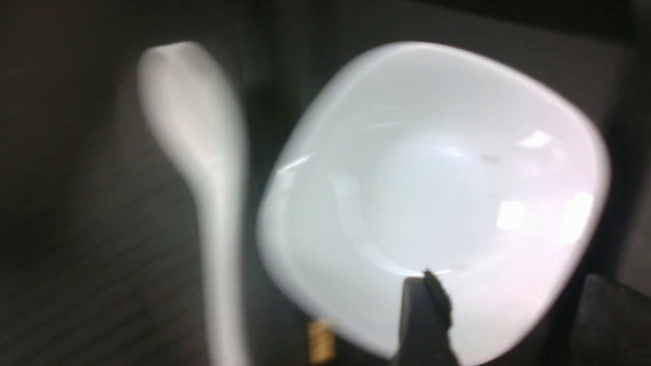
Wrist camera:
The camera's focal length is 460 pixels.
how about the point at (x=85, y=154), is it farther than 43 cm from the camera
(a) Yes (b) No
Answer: (b) No
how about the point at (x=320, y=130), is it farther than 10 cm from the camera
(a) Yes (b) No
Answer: (a) Yes
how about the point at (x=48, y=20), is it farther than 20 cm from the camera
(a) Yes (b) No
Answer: (a) Yes
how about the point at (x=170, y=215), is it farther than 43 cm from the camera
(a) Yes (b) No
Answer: (b) No
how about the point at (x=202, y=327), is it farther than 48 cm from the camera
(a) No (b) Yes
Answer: (a) No
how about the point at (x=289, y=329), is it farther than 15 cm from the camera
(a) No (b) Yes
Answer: (b) Yes
